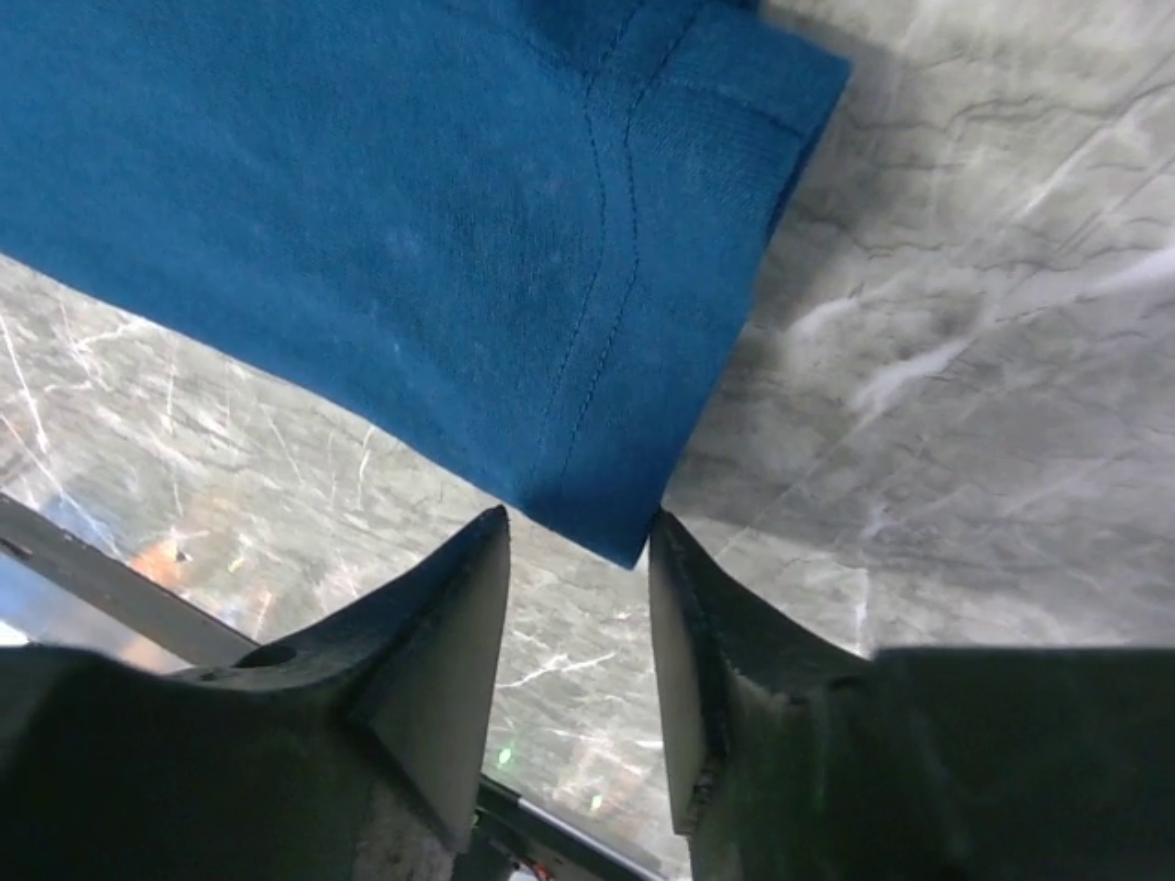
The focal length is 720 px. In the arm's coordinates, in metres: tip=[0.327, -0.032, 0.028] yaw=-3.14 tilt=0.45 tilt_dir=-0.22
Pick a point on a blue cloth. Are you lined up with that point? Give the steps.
Blue cloth: at (474, 219)
Going straight down, the gripper lands at: (580, 520)
Gap right in the image ≈ -0.021 m
Gap up in the image ≈ 0.061 m
Image right, in the arm's axes = (cos(yaw), sin(yaw)) = (cos(-3.14), sin(-3.14)) = (-1.000, -0.002)
Image up, in the arm's axes = (-sin(yaw), cos(yaw)) = (0.002, -1.000)
Move = gap right * image right + gap up * image up = -0.021 * (-1.000, -0.002) + 0.061 * (0.002, -1.000) = (0.021, -0.061) m
Target = tip + move = (0.327, -0.032) + (0.021, -0.061) = (0.348, -0.093) m
Length of the move = sqrt(0.021^2 + (-0.061)^2) = 0.065 m
Lined up (within 0.02 m)? 0.065 >= 0.02, so no
